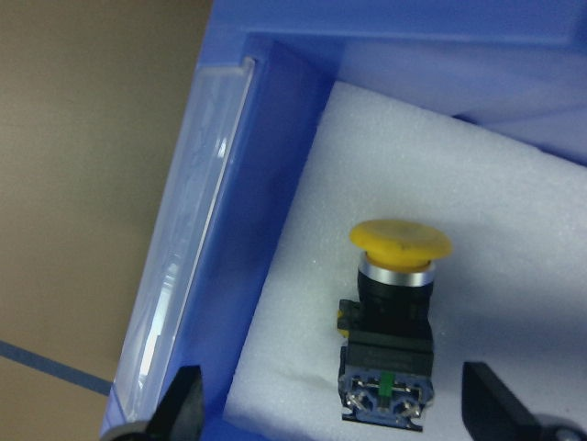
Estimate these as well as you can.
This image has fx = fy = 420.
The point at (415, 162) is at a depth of 17.3 cm.
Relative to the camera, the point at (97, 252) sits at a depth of 21.6 cm.
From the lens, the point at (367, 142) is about 17.4 cm away.
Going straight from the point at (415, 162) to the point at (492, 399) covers 9.1 cm.
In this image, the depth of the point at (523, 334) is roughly 17.8 cm.
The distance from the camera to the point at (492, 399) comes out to 12.2 cm.
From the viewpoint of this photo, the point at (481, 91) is 12.1 cm away.
